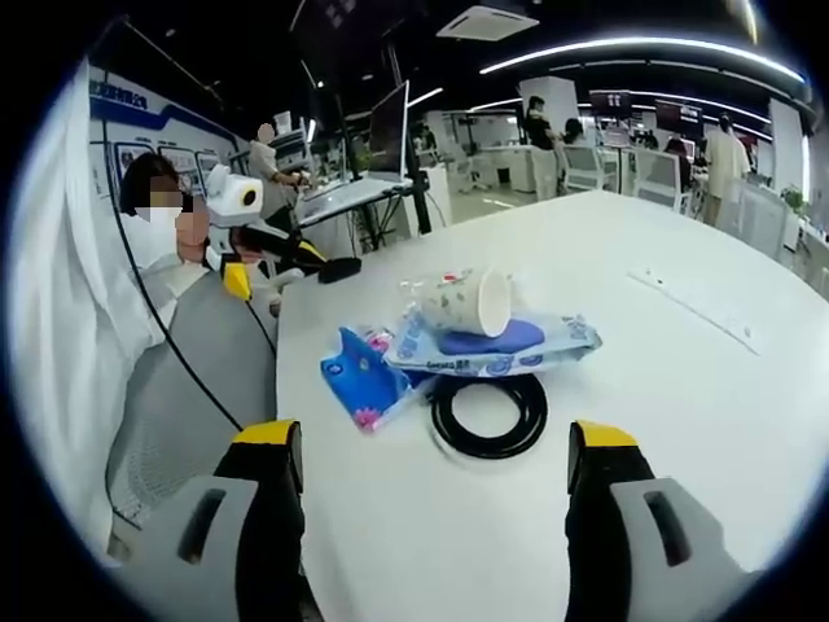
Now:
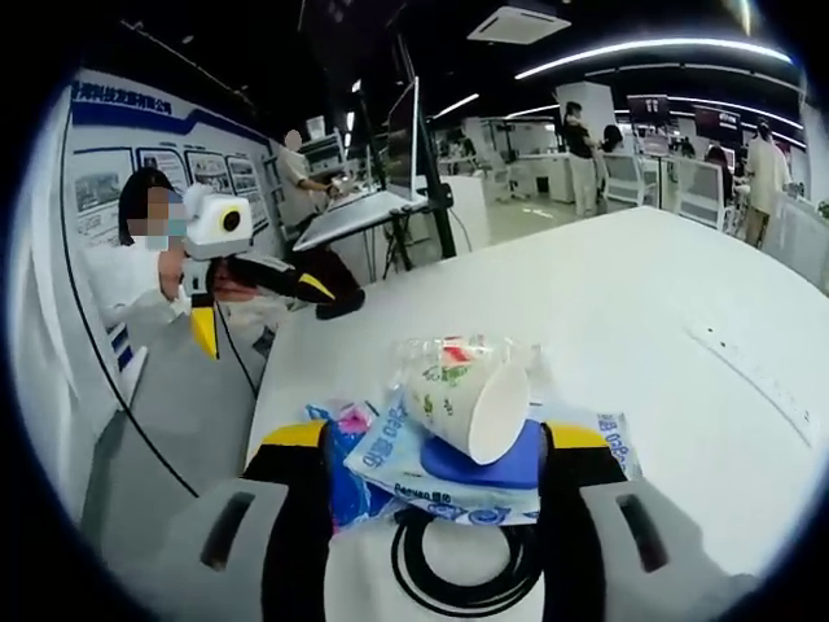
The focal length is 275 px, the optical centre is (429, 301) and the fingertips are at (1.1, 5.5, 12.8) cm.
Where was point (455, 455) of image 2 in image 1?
[467, 337]
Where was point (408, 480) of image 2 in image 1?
[435, 358]
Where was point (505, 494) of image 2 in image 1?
[508, 353]
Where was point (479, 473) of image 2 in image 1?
[487, 345]
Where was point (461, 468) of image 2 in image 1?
[473, 344]
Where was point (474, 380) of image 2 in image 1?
[474, 278]
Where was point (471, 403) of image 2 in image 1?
[476, 290]
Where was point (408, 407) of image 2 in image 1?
[425, 313]
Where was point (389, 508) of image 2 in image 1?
[422, 387]
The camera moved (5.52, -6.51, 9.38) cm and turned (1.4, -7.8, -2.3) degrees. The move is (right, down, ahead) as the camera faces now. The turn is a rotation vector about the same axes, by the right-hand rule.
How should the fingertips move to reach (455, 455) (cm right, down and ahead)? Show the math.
Same point in image 1: (467, 337)
Lens distortion: too large to triangulate
Depth by eye ~ 17.9 cm
Right of the camera ~ 1.9 cm
Down from the camera ~ 11.3 cm
Offset = (right, down, depth) - fingertips = (1.9, 11.3, 17.9) - (1.1, 5.5, 12.8) = (0.8, 5.8, 5.1) cm
Between the fingers? no
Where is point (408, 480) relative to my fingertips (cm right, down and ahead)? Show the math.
Same point in image 1: (435, 358)
Lens distortion: too large to triangulate
Depth by eye ~ 16.7 cm
Right of the camera ~ -1.5 cm
Down from the camera ~ 12.8 cm
Offset = (right, down, depth) - fingertips = (-1.5, 12.8, 16.7) - (1.1, 5.5, 12.8) = (-2.6, 7.3, 3.9) cm
Between the fingers? no
